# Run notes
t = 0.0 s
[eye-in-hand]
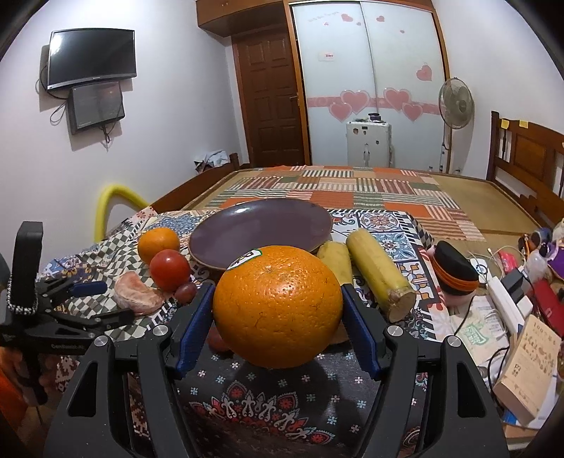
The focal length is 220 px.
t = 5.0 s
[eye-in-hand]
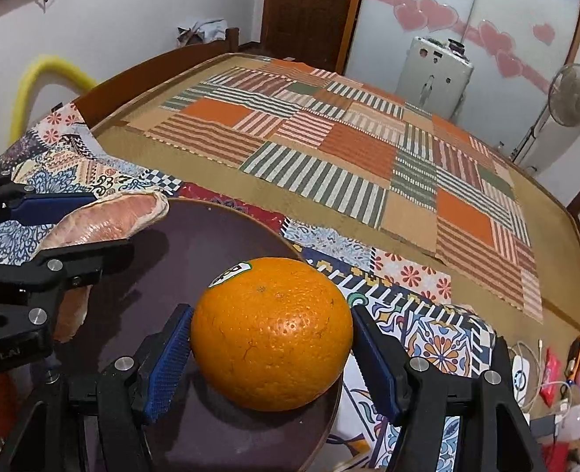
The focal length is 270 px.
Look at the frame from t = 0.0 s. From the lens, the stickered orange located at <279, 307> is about 84 millimeters away.
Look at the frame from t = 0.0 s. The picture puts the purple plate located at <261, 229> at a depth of 315 millimeters.
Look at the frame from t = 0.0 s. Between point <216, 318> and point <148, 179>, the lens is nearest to point <216, 318>.
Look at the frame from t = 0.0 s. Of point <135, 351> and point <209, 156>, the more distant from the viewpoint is point <209, 156>.
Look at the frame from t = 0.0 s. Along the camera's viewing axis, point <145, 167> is 1367 millimeters out.
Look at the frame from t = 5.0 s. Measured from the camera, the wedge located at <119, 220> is 123 millimeters away.
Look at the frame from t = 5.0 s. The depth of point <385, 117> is 792 millimeters.
